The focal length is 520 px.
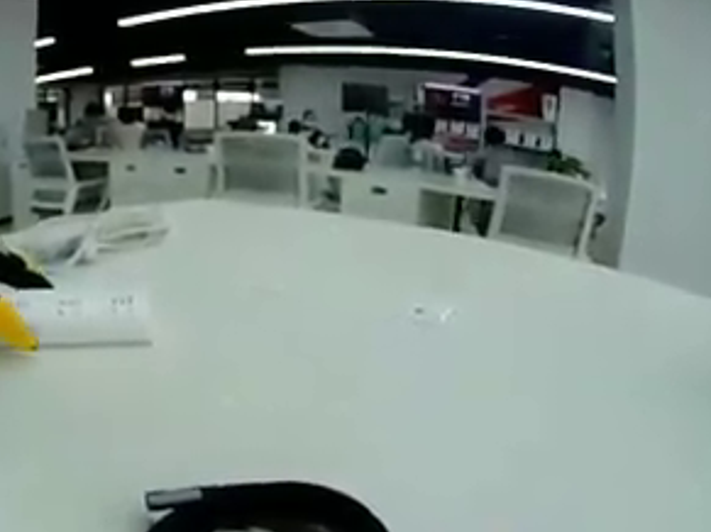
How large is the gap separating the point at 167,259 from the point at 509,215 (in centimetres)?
164.8

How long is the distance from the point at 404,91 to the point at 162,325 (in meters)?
5.459

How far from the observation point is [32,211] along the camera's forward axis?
3328mm

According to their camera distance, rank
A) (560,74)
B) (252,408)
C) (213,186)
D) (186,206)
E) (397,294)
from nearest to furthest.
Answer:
(252,408), (397,294), (186,206), (213,186), (560,74)

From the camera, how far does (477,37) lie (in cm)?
510.7

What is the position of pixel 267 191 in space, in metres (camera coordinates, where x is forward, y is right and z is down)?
(2.542, -0.426, -0.373)

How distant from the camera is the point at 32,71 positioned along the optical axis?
4.215 meters

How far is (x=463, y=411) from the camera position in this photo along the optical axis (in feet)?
1.232

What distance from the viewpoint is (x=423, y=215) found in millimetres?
2575

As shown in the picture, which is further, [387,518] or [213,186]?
[213,186]

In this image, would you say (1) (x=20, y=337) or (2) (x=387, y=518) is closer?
(2) (x=387, y=518)

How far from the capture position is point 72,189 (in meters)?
3.064

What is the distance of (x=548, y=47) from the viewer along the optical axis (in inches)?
195.27

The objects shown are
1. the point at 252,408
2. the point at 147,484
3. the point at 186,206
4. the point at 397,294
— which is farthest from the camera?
the point at 186,206

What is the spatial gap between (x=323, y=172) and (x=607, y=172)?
4.007m

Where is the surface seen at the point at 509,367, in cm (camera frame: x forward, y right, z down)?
(45.7, 14.5, 8.6)

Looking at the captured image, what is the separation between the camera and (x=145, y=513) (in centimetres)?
20.4

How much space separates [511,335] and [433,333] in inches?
3.64

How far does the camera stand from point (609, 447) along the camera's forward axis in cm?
34.8

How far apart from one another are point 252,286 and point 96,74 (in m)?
5.950

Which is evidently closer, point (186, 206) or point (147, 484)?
point (147, 484)

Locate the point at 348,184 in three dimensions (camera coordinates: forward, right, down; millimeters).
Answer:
(2614, -26, -412)

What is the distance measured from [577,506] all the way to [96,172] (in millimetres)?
3646
